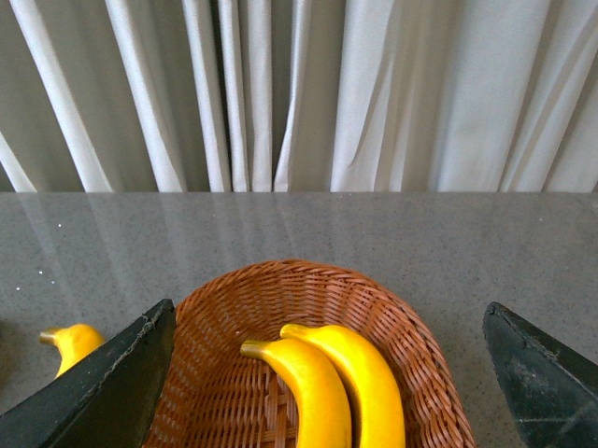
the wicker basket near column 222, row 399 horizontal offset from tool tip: left 0.075m
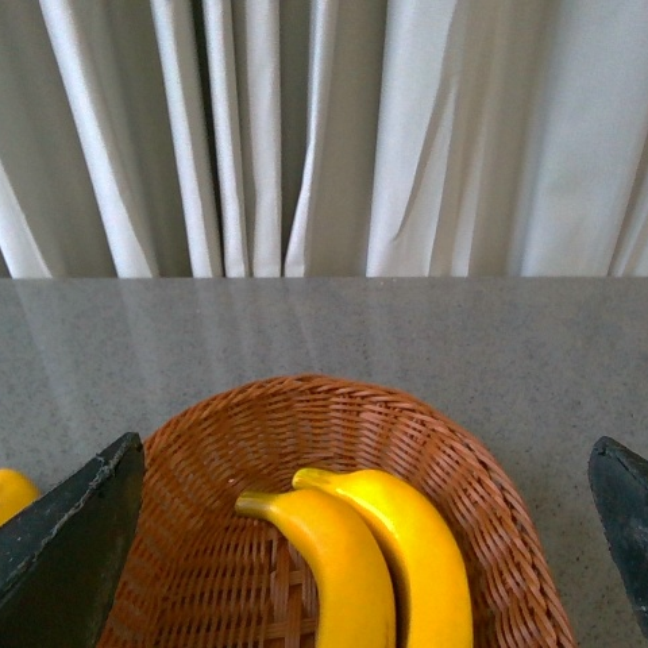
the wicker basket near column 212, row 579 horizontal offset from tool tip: left 0.074m
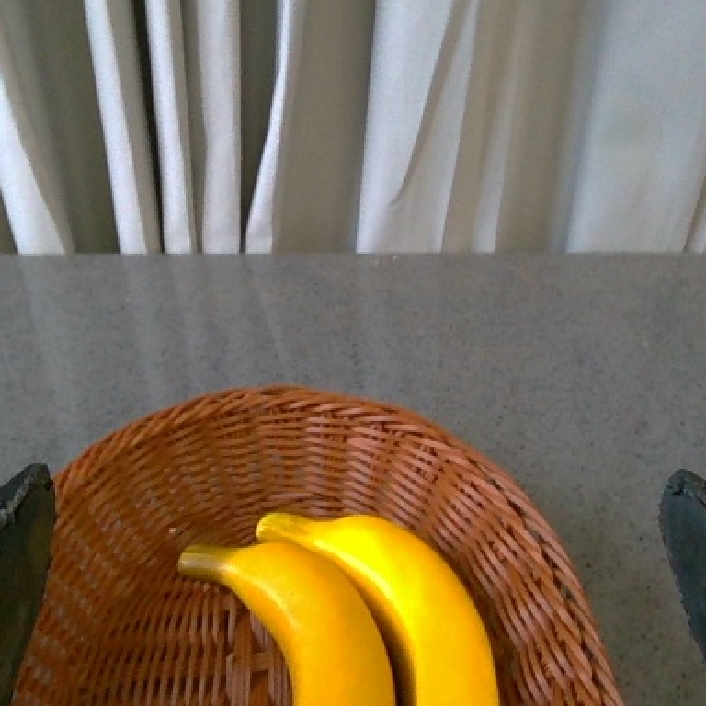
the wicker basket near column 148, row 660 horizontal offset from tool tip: left 0.075m
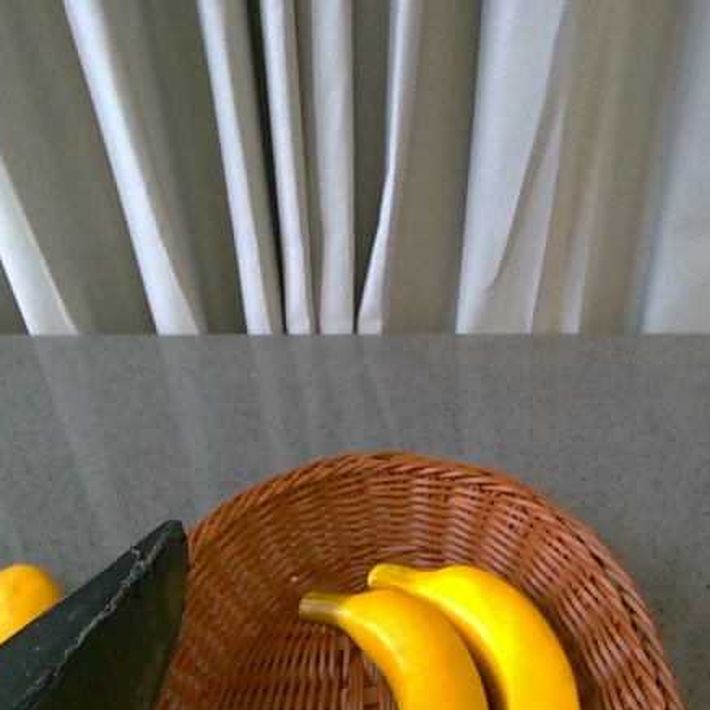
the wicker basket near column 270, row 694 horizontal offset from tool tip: left 0.074m
